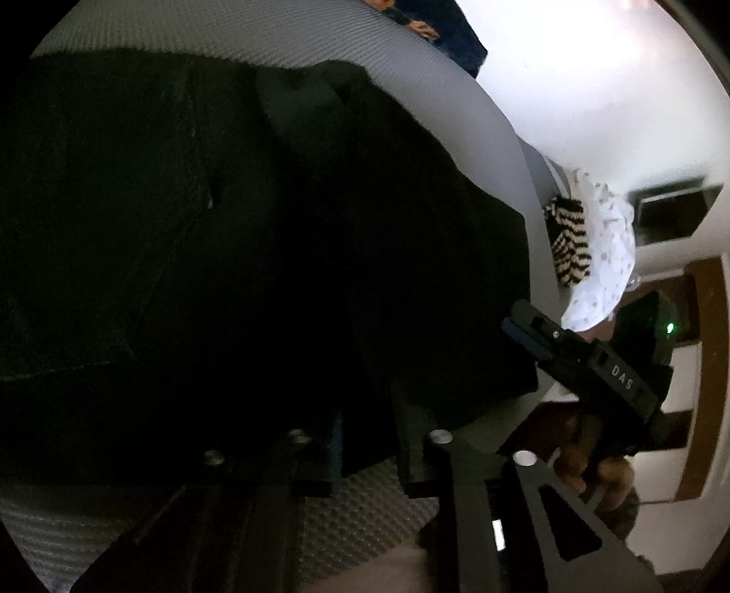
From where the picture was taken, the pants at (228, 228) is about 11 centimeters away.
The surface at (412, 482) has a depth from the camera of 7 centimeters.
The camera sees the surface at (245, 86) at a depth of 12 centimeters.
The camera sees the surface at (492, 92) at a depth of 50 centimeters.
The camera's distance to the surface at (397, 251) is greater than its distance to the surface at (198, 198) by 8 centimeters.
